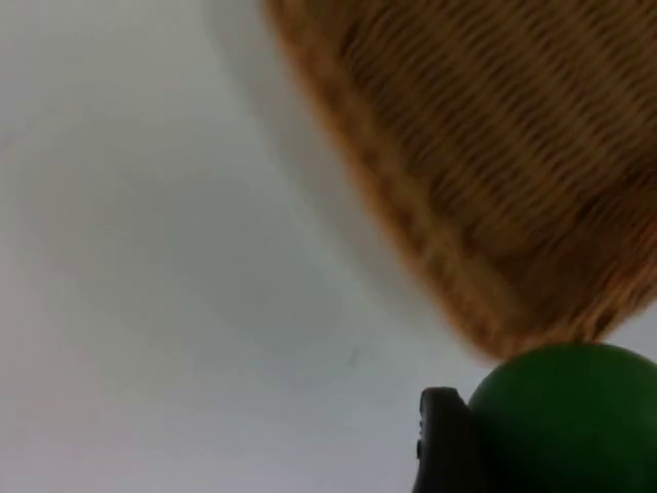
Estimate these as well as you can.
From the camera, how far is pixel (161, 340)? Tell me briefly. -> Depth: 28.6 centimetres.
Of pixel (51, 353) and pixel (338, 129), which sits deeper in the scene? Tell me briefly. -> Farther: pixel (51, 353)
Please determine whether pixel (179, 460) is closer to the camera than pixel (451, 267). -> no
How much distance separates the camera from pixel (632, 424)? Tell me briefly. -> Close to 9.9 centimetres.
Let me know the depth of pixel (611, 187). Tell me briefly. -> About 28.2 centimetres from the camera.
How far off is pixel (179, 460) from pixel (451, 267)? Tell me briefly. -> ~15.0 centimetres
